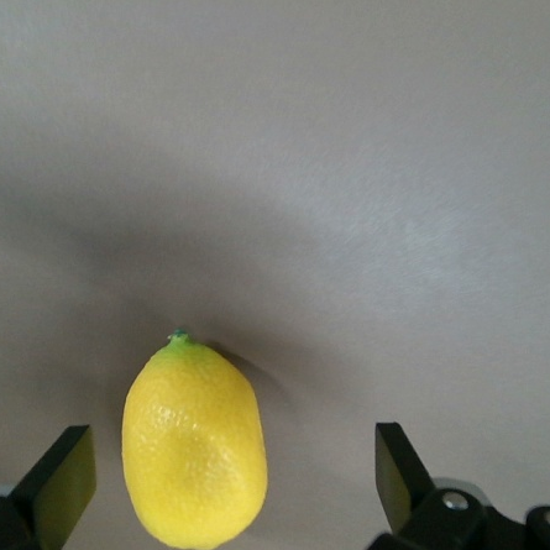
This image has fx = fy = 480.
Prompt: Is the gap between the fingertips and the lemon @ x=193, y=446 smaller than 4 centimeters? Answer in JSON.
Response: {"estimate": true}

